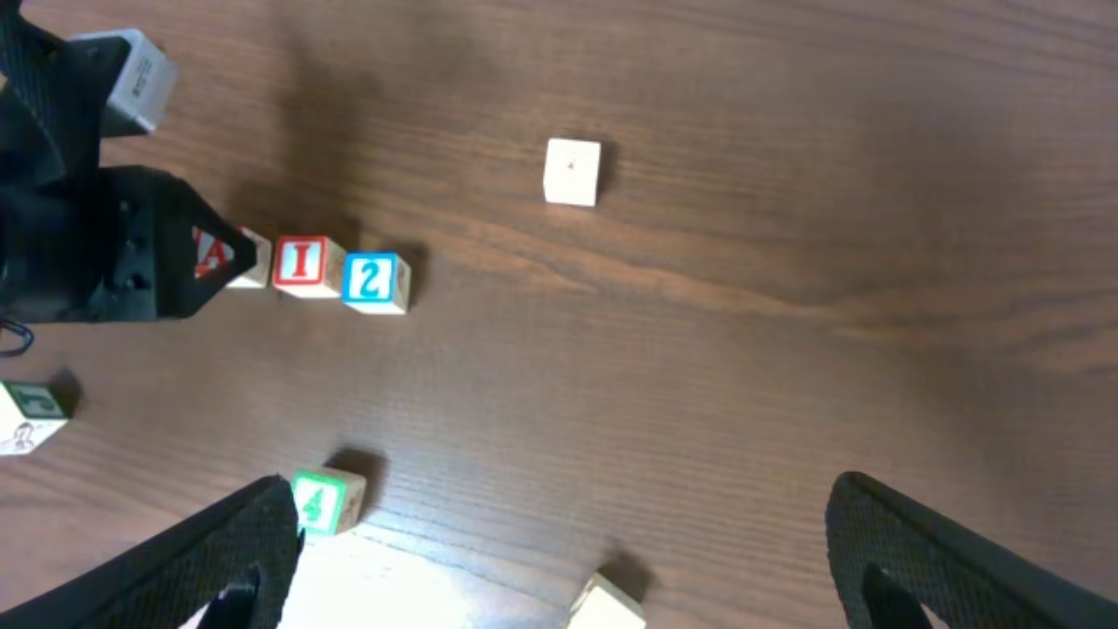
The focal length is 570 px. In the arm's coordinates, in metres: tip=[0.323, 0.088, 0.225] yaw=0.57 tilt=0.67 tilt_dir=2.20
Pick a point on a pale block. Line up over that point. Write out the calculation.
Pale block: at (32, 416)
Where the gripper would land: (575, 472)
Error right in the image ≈ -0.309 m
Error up in the image ≈ 0.028 m
Image right, in the arm's axes = (cos(yaw), sin(yaw)) = (cos(0.57), sin(0.57)) = (0.842, 0.540)
Image up, in the arm's axes = (-sin(yaw), cos(yaw)) = (-0.540, 0.842)
Move = error right × image right + error up × image up = -0.309 × (0.842, 0.540) + 0.028 × (-0.540, 0.842) = (-0.275, -0.143) m
Target = tip + move = (0.323, 0.088) + (-0.275, -0.143) = (0.048, -0.055) m
Length of the move = √((-0.275)² + (-0.143)²) = 0.310 m
Already lined up (within 0.02 m)? 0.310 ≥ 0.02, so no
